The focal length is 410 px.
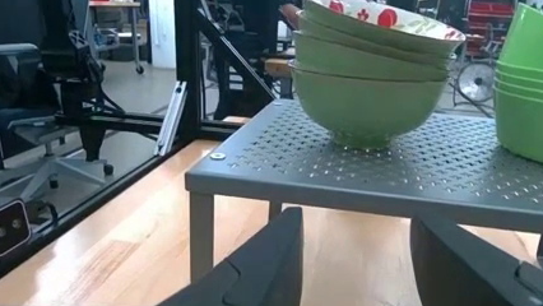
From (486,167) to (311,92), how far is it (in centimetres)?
13.3

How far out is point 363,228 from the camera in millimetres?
525

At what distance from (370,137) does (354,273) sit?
0.193 metres

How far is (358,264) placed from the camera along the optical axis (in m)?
0.448

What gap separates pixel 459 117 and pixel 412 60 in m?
0.196

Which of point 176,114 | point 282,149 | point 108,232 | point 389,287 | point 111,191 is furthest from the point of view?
point 176,114

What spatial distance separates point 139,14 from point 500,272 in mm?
3966

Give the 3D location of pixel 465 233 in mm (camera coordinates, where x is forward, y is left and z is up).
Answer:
(81, -40, -17)

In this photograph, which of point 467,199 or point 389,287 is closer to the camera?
point 467,199

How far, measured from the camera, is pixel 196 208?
0.255m

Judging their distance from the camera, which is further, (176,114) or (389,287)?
(176,114)

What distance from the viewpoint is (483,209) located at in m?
0.211

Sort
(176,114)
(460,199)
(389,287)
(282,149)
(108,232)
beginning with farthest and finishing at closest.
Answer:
(176,114) → (108,232) → (389,287) → (282,149) → (460,199)

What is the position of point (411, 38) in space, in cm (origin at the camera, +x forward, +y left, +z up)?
(26.0, -9.0, 7.3)

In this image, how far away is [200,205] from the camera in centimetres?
25.5

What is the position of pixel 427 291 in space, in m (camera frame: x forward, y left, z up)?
(0.087, -0.034, -0.030)

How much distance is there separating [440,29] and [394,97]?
8.5cm

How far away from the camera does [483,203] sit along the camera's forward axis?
0.703 ft

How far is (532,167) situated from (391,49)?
0.435 ft

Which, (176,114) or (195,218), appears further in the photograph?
(176,114)

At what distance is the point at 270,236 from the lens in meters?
0.087

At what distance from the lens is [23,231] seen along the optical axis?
450mm

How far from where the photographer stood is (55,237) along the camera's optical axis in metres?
0.495
